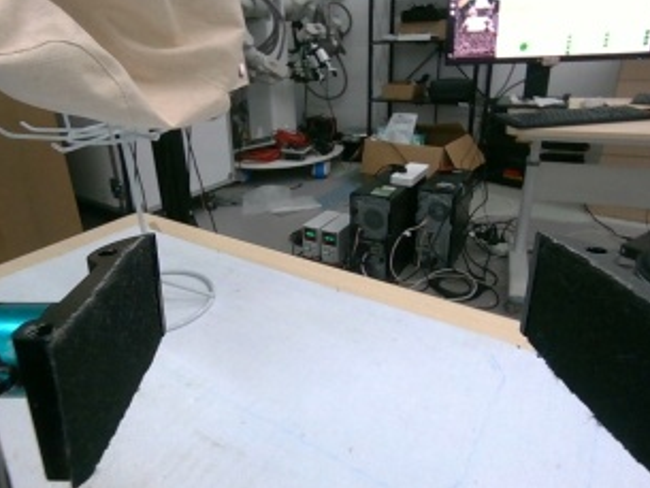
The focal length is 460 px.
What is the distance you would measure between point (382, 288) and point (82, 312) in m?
0.536

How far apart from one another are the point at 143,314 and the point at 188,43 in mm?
309

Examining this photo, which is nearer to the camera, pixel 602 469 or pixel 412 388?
pixel 602 469

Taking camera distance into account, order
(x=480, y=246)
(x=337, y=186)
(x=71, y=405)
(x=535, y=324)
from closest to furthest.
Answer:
(x=71, y=405)
(x=535, y=324)
(x=480, y=246)
(x=337, y=186)

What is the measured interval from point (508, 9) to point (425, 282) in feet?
3.269

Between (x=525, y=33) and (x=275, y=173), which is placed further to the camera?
(x=275, y=173)

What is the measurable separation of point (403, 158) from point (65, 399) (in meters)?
2.789

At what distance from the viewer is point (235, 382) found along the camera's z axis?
0.411 meters

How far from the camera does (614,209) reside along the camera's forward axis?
7.824ft

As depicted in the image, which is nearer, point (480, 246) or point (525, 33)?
point (525, 33)

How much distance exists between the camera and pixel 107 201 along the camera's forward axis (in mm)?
2349

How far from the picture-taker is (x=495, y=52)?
164.1cm

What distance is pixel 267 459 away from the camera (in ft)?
1.107

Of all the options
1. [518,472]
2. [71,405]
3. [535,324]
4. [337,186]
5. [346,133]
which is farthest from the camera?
[346,133]

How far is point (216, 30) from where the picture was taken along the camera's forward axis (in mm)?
348

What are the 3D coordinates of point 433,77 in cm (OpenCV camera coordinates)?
(76.7, -118.4, 333.4)

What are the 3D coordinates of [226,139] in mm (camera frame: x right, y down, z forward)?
(-593, -630, 2754)

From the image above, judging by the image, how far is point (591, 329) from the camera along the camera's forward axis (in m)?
0.086

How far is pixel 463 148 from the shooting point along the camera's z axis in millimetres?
2739

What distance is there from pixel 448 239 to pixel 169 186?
3.555ft

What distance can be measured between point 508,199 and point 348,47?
64.78 inches

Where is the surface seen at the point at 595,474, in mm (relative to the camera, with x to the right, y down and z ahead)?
(185, 158, 329)

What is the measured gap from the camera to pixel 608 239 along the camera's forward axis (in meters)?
2.230
